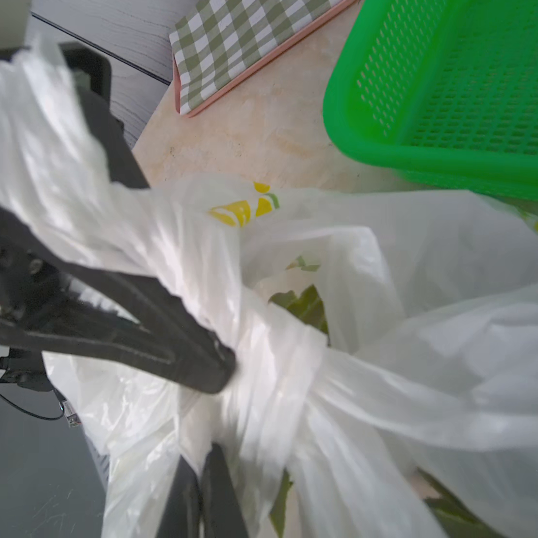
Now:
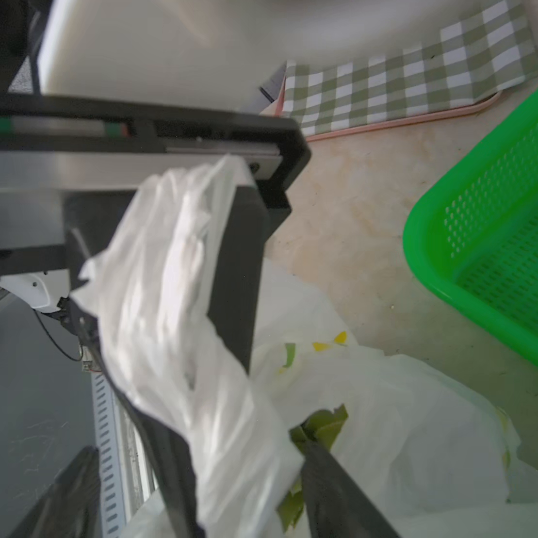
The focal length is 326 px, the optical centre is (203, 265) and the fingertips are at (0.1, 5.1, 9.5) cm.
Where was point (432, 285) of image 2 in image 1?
[372, 156]
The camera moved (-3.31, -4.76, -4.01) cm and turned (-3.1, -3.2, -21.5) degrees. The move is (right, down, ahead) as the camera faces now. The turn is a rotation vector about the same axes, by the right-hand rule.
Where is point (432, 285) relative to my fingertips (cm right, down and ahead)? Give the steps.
Same point in image 1: (372, 156)
Lens distortion: small, but non-square pixels can throw off triangulation
Depth ≈ 26.5 cm
Right of the camera ≈ 18.7 cm
Down from the camera ≈ 1.5 cm
Offset = (right, down, depth) - fingertips = (18.7, 1.5, 26.5) - (0.1, 5.1, 9.5) = (18.6, -3.6, 17.0) cm
If I closed now, would that point be between the fingertips? no
